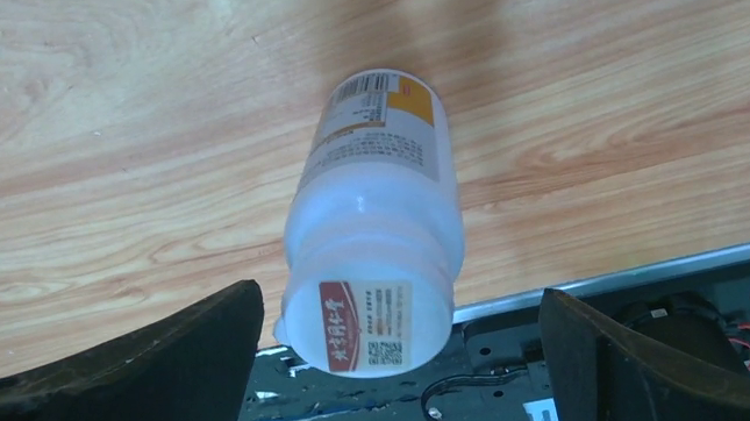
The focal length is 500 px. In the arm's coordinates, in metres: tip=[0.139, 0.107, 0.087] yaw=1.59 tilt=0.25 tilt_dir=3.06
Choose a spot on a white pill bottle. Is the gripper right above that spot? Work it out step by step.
White pill bottle: at (373, 241)
Spot straight below the gripper: (398, 293)
Error right in the image ≈ -0.004 m
Error up in the image ≈ 0.036 m
Image right, in the arm's axes = (cos(yaw), sin(yaw)) = (cos(1.59), sin(1.59)) = (-0.019, 1.000)
Image up, in the arm's axes = (-sin(yaw), cos(yaw)) = (-1.000, -0.019)
Move = error right × image right + error up × image up = -0.004 × (-0.019, 1.000) + 0.036 × (-1.000, -0.019) = (-0.036, -0.005) m
Target = tip + move = (0.139, 0.107) + (-0.036, -0.005) = (0.103, 0.102) m
Distance to move = √((-0.036)² + (-0.005)²) = 0.036 m
Lined up (within 0.02 m)? 0.036 ≥ 0.02, so no
